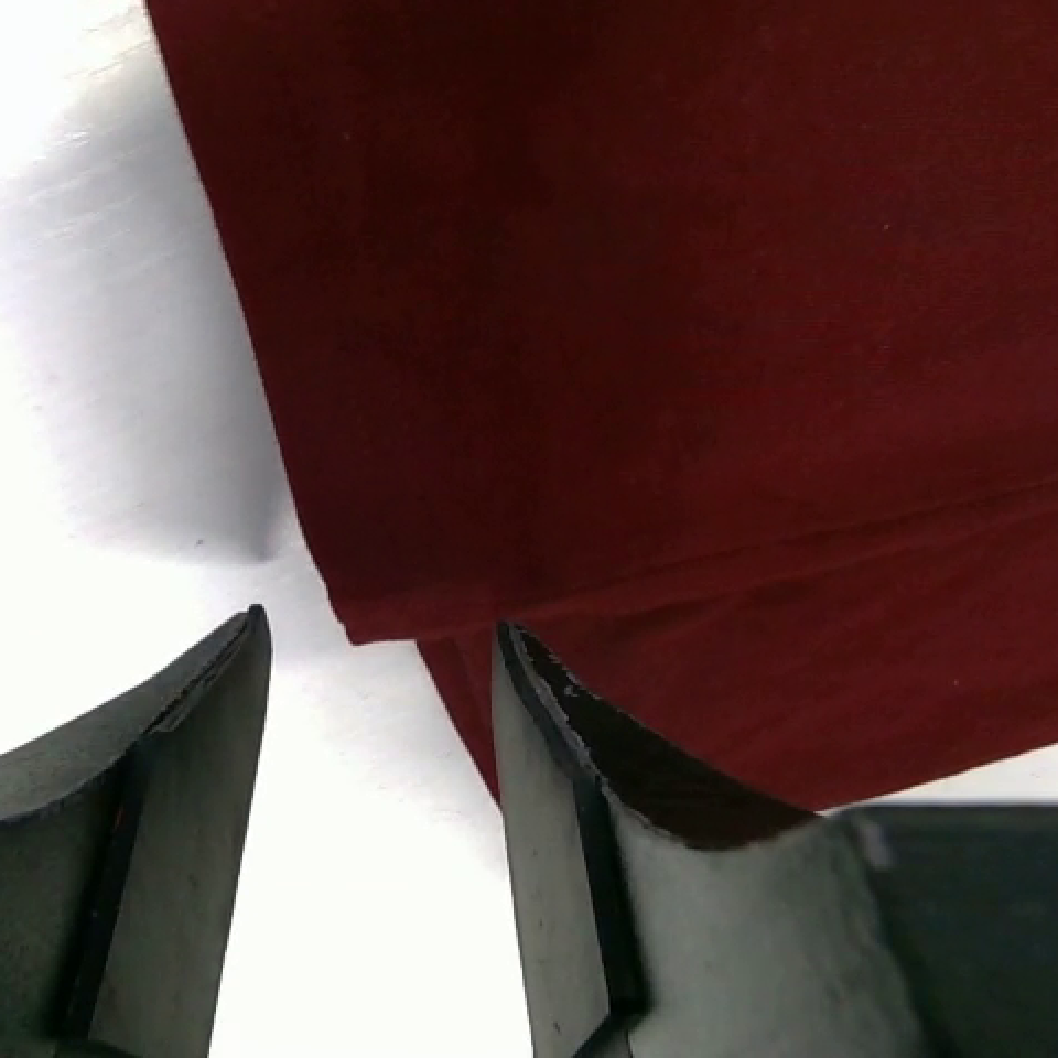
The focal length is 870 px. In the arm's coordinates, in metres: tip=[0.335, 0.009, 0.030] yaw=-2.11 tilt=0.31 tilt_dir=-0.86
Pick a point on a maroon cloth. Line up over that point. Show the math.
Maroon cloth: pixel (688, 325)
Going straight down, the gripper lands at: (374, 587)
Error right in the image ~ 0.052 m
Error up in the image ~ 0.050 m
Image right, in the arm's axes = (cos(yaw), sin(yaw)) = (cos(-2.11), sin(-2.11)) = (-0.513, -0.858)
Image up, in the arm's axes = (-sin(yaw), cos(yaw)) = (0.858, -0.513)
Move = error right * image right + error up * image up = 0.052 * (-0.513, -0.858) + 0.050 * (0.858, -0.513) = (0.016, -0.070) m
New position = tip + move = (0.335, 0.009) + (0.016, -0.070) = (0.351, -0.061) m
Length of the move = sqrt(0.016**2 + (-0.070)**2) = 0.072 m
Lined up before the move (within 0.02 m)? 0.072 >= 0.02, so no
